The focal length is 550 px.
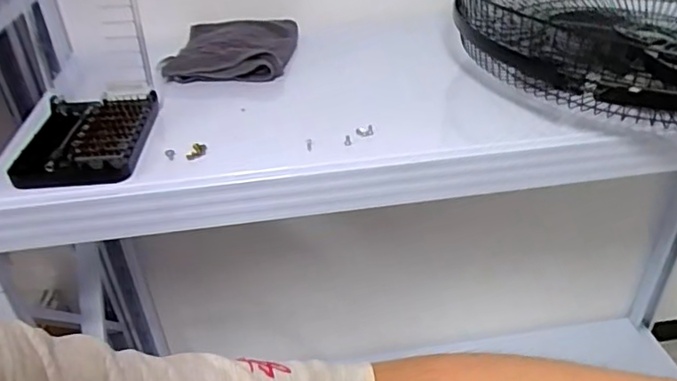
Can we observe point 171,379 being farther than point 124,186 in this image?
No

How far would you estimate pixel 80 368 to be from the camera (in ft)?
0.873

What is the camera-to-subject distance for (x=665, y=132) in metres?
0.558

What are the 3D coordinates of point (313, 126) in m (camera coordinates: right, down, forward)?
(-0.033, -0.083, 0.716)

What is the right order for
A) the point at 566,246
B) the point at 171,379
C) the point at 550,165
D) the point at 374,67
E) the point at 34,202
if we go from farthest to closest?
the point at 566,246, the point at 374,67, the point at 550,165, the point at 34,202, the point at 171,379

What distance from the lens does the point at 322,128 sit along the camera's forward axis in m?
0.710

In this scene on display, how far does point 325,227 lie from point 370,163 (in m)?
0.618

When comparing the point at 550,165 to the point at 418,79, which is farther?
the point at 418,79

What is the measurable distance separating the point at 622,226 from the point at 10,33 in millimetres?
1180

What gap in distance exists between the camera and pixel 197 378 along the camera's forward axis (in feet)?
0.936

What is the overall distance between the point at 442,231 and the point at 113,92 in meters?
0.823

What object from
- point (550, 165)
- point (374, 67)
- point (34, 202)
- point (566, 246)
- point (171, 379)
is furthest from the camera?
point (566, 246)

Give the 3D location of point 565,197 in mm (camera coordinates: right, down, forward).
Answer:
(484, 15, 1174)

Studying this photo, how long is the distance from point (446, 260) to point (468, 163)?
0.780 m

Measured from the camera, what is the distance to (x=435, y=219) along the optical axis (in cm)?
122.8

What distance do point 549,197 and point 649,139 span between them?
63.7cm

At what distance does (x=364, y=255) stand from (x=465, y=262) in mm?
252

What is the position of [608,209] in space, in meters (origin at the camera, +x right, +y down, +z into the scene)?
(0.575, 0.040, 1.175)

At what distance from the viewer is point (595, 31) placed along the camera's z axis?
0.687 metres

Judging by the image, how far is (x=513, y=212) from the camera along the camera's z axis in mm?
1211

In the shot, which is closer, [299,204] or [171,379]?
[171,379]

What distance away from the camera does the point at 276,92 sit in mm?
710

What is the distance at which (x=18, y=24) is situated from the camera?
2.414 ft
